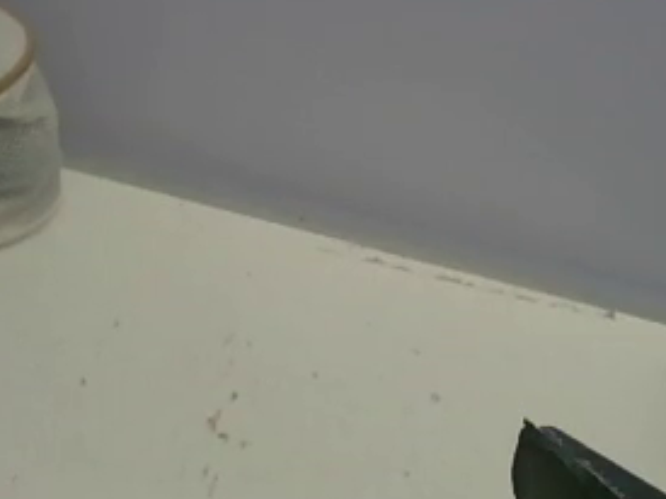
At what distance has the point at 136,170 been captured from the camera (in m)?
0.852

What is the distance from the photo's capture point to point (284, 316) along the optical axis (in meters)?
0.755

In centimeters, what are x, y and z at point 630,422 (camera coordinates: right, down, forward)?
(24.9, 14.5, 79.3)

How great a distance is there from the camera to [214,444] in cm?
64.2

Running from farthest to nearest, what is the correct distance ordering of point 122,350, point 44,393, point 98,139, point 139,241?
point 98,139 → point 139,241 → point 122,350 → point 44,393

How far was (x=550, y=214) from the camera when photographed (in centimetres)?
87.3

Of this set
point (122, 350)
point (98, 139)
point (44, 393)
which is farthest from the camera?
point (98, 139)

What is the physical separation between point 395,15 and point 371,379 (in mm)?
286

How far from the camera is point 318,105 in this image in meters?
0.807

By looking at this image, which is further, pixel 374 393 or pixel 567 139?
pixel 567 139

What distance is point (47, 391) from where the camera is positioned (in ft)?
2.064

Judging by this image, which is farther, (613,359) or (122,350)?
(613,359)

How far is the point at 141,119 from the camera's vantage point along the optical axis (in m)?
0.819

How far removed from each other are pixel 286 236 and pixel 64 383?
0.259 metres

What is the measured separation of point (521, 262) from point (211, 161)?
30.9 cm

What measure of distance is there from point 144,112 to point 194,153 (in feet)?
0.190

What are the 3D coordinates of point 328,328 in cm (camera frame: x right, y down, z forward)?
(-0.5, 6.4, 76.1)

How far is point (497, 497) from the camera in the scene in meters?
0.687

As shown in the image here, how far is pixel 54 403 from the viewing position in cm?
62.5

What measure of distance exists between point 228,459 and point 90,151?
34.0cm

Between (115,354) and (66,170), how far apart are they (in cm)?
20.7

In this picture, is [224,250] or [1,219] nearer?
[1,219]

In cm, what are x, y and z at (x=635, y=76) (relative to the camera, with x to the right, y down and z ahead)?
(24.7, -14.1, 78.4)
